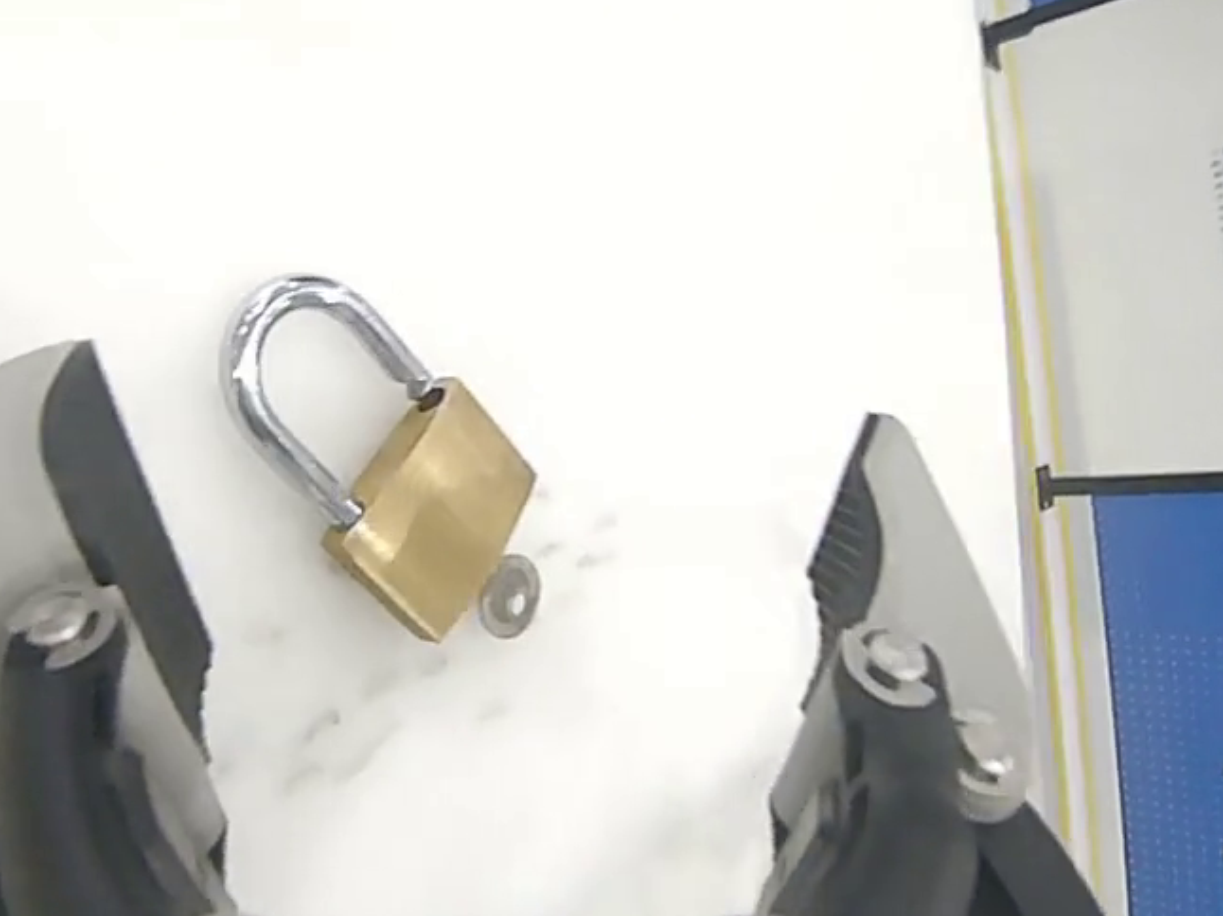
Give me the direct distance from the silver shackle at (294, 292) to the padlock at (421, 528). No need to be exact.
Somewhere around 5 centimeters.
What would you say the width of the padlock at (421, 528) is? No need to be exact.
Somewhere near 4 centimeters.
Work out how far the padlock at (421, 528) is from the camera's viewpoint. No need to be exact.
The camera is 18 centimeters from the padlock at (421, 528).
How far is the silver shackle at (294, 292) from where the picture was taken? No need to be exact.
The depth is 17 centimeters.
